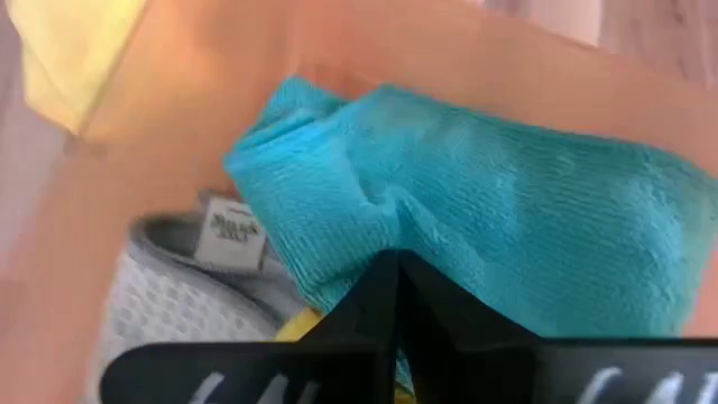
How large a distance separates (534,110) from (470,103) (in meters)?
0.023

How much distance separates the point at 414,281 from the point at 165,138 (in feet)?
0.477

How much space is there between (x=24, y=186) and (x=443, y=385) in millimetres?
236

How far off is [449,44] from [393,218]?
8.1 centimetres

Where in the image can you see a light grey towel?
[168,303]

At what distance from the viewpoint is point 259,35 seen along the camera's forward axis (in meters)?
0.165

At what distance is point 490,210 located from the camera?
4.42 inches

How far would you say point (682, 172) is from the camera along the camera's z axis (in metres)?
0.108

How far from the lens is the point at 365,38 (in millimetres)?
154

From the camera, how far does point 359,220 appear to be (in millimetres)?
109

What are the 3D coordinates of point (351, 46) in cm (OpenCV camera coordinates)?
(-0.5, -6.7, 15.5)

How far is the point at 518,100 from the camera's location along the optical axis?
0.137 m

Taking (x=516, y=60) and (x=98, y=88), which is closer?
(x=516, y=60)

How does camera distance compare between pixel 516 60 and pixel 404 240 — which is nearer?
pixel 404 240

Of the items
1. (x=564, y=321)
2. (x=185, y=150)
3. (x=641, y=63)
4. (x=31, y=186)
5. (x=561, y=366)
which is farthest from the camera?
(x=31, y=186)

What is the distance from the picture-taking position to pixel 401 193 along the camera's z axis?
11.4 centimetres

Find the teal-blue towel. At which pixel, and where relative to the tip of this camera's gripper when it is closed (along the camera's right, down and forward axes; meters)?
(471,192), offset (0.023, -0.022, 0.004)

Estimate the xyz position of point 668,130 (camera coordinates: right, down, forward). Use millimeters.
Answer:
(105, -25, 124)

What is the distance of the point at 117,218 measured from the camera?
173mm
